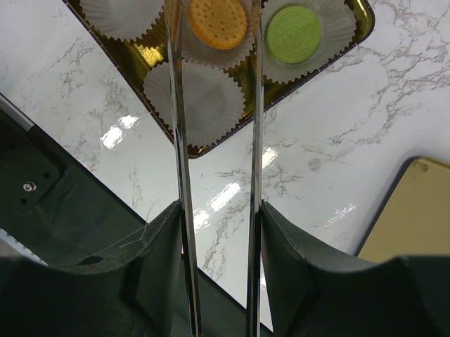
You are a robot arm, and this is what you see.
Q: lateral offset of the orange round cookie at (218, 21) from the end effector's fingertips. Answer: 0.1 centimetres to the left
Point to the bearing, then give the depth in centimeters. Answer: no bearing in view
